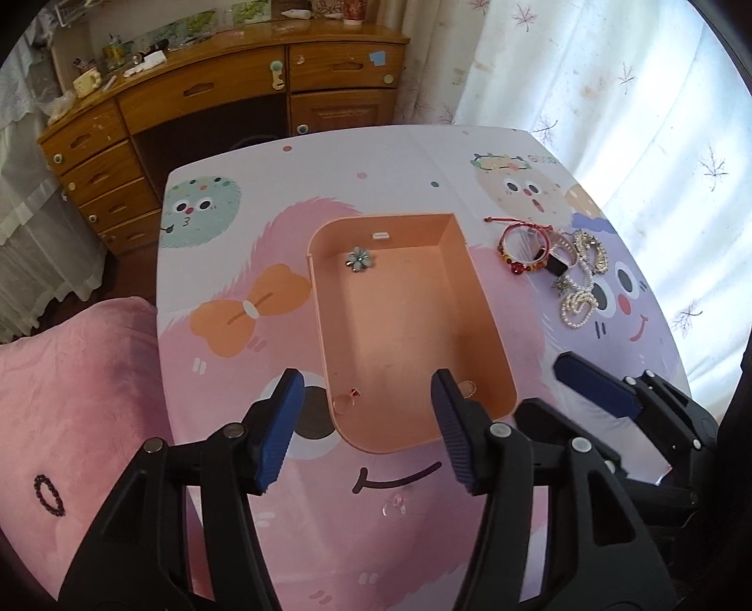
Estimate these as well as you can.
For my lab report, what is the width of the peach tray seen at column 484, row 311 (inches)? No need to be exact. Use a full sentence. The estimated width of the peach tray seen at column 484, row 311 is 5 in.
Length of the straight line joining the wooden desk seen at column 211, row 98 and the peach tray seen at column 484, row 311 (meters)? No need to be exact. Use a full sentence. The peach tray seen at column 484, row 311 lies at a distance from the wooden desk seen at column 211, row 98 of about 0.84 m.
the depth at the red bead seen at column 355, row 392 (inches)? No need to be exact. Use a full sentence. Relative to the camera, the red bead seen at column 355, row 392 sits at a depth of 8 in.
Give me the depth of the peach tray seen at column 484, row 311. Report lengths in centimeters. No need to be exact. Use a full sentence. The distance between the lens and the peach tray seen at column 484, row 311 is 22 cm.
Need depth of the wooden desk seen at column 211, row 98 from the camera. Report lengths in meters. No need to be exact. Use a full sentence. The z-distance from the camera to the wooden desk seen at column 211, row 98 is 0.57 m.
